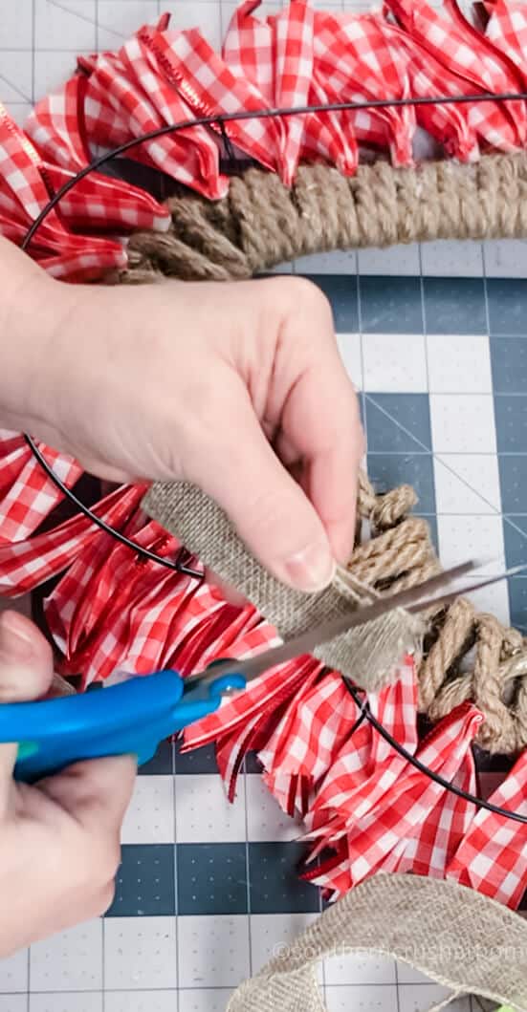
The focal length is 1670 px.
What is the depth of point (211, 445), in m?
0.504
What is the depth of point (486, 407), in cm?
67.4
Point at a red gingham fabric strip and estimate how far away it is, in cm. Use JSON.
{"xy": [406, 807], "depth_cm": 63.0}
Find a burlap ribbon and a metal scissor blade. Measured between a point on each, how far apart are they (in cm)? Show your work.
Burlap ribbon: at (284, 601), depth ≈ 53.0 cm
Metal scissor blade: at (345, 623), depth ≈ 50.3 cm
Gap in the image plane ≈ 1.9 cm
Depth gap = 53.0 - 50.3 = 2.7 cm
Straight-line distance = sqrt(gap in the image plane^2 + depth gap^2) = sqrt(1.9^2 + 2.7^2) = 3.3 cm
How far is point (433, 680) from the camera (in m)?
0.624
